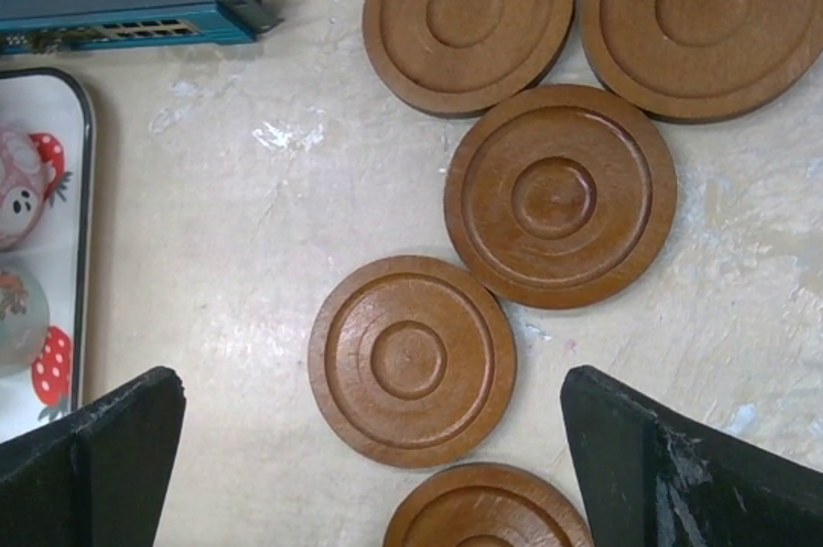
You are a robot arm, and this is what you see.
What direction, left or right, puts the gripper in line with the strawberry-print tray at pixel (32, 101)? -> Left.
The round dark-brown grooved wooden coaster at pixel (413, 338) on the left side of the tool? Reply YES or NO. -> NO.
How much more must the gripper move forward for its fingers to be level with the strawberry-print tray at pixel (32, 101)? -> Approx. 294 mm.
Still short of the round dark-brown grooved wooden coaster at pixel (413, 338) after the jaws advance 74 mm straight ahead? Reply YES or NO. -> YES.
